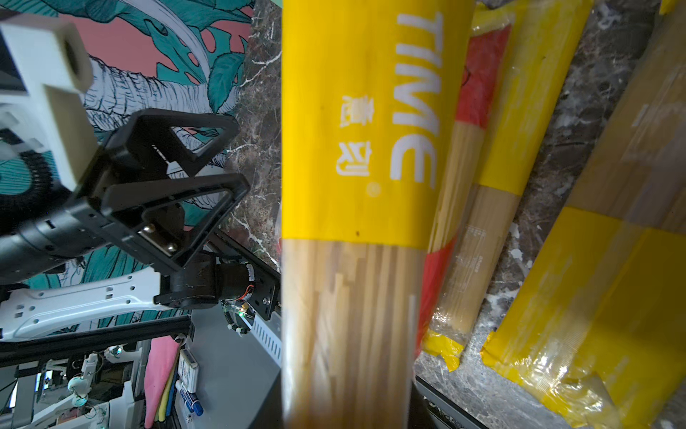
Operator: How far does the camera sit from the spot at pixel (482, 41)?
[A] 19 cm
[B] 27 cm
Robot: A
Operator: Tell me how far it is between the spot at pixel (454, 315) and the spot at pixel (84, 26).
[A] 50 cm
[B] 77 cm
Robot: B
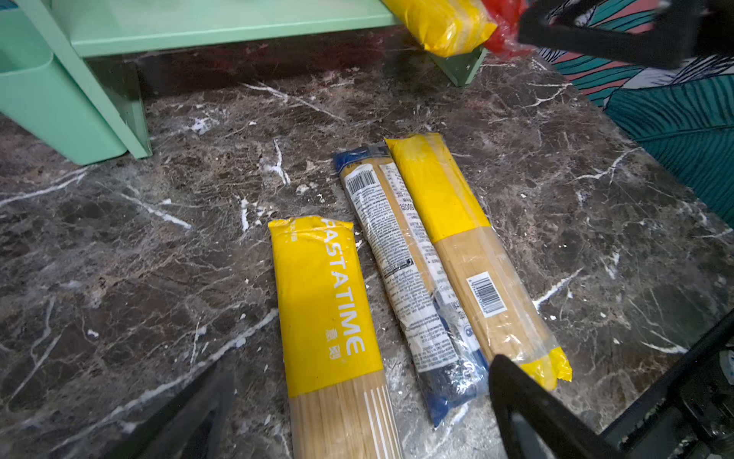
Operator: How far does the camera sit from the spot at pixel (651, 122)?
[A] 100 cm
[B] 51 cm
Robot: B
Operator: Tell me how far it is between the spot at pixel (92, 254) and the spot at pixel (362, 227).
[A] 15 cm
[B] 26 cm
Robot: B
